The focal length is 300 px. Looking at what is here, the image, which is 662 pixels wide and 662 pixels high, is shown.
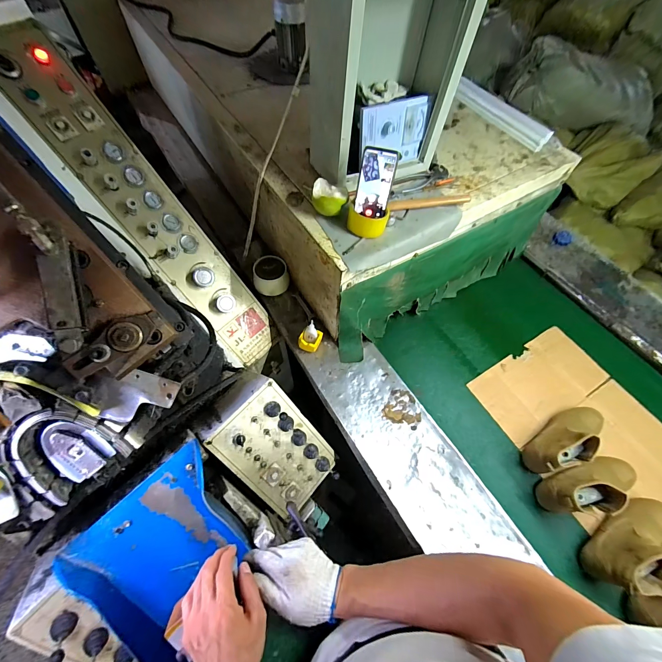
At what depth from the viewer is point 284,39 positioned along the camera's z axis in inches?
43.32

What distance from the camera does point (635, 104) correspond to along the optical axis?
5.935 ft

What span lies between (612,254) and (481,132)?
1.326 m

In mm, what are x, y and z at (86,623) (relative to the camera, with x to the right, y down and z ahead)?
(-497, 596, 618)

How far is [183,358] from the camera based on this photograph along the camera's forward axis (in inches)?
32.43

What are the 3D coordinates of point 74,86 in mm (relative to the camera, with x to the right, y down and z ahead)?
(-647, -616, 766)

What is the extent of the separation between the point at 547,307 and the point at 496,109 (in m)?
0.732

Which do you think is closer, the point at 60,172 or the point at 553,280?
the point at 60,172

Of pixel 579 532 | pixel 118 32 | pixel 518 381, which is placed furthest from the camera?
pixel 118 32

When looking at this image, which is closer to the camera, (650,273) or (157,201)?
(157,201)

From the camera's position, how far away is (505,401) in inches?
38.28

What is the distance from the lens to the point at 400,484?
79.8 cm

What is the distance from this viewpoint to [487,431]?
35.59 inches

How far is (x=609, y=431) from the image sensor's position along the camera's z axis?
928 mm

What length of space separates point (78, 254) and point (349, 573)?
1.940 feet

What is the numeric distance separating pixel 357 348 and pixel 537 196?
2.421 feet

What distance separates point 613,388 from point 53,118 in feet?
5.665

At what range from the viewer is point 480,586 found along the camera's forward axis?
35.0 centimetres

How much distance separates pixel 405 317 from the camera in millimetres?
1056

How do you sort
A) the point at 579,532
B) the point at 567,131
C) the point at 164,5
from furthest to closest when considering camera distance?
the point at 567,131 > the point at 164,5 > the point at 579,532

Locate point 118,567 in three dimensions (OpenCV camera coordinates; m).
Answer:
(-0.410, 0.458, 0.587)

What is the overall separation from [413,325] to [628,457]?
28.99 inches

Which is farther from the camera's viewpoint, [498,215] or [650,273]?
[650,273]
